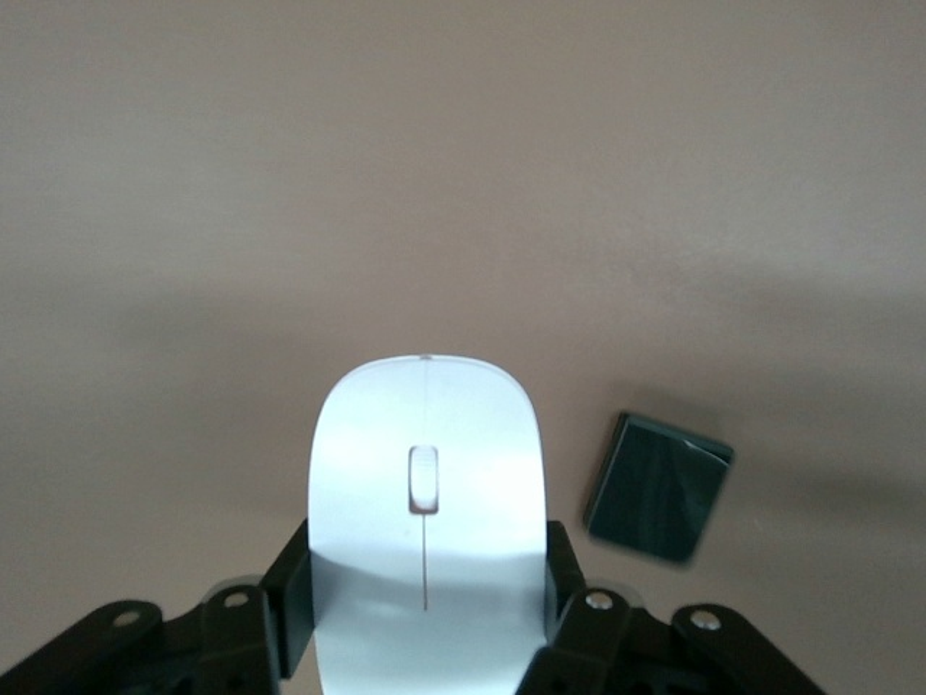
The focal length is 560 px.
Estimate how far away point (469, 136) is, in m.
0.34
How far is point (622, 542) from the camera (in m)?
0.36
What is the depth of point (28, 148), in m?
0.34
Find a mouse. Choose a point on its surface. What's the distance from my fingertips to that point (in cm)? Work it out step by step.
Where the fingertips would meet: at (432, 565), depth ~ 16.4 cm
Mouse: at (428, 500), depth ~ 13.2 cm
Forward = object depth - fingertip depth = 13.2 - 16.4 = -3.2 cm
Right of the fingertips ~ 0.1 cm
Down from the fingertips ~ -2.8 cm
Straight-line distance = sqrt(forward**2 + right**2 + down**2) = sqrt((-3.2)**2 + 0.1**2 + (-2.8)**2) = 4.3 cm
